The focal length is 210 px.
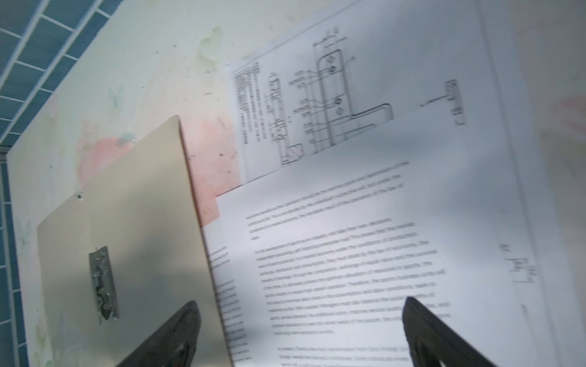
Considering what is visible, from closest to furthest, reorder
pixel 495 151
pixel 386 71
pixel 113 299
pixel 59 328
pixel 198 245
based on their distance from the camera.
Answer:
pixel 495 151 → pixel 386 71 → pixel 198 245 → pixel 113 299 → pixel 59 328

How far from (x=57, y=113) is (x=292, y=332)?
561 millimetres

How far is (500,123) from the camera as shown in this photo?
123 mm

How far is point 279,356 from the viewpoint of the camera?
18.8 cm

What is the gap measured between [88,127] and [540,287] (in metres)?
0.56

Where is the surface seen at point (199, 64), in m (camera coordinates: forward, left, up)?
(0.230, 0.109, 0.132)

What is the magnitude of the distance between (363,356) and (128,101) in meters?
0.40

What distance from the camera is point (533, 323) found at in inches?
4.63

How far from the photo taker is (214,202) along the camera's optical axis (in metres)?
0.22

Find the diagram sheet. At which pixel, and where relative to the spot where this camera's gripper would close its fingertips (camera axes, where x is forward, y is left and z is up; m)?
(349, 95), offset (0.066, -0.042, 0.120)

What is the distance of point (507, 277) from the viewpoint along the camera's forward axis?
0.401 ft

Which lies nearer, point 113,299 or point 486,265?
point 486,265

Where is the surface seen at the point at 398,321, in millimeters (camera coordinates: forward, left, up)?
(147, -72, -87)

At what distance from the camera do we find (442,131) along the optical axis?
135 mm

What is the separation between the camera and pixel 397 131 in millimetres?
146

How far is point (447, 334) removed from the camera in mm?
70

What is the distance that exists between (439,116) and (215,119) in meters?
0.20

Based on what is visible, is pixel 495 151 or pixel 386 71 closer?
pixel 495 151
